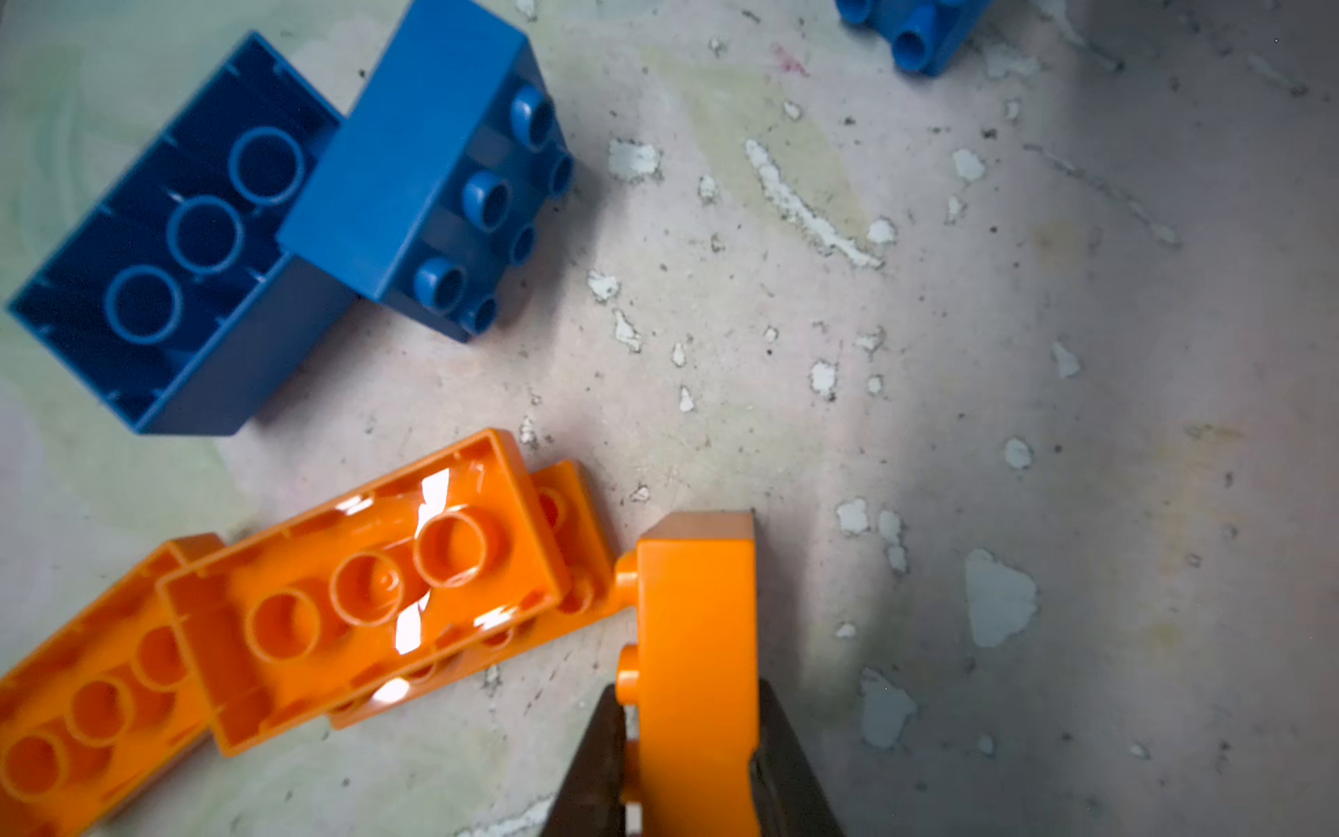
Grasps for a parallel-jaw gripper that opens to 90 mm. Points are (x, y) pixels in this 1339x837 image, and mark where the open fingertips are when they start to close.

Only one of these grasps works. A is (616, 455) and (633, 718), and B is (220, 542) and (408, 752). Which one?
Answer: B

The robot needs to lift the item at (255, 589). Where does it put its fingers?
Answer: [[383, 430], [497, 721]]

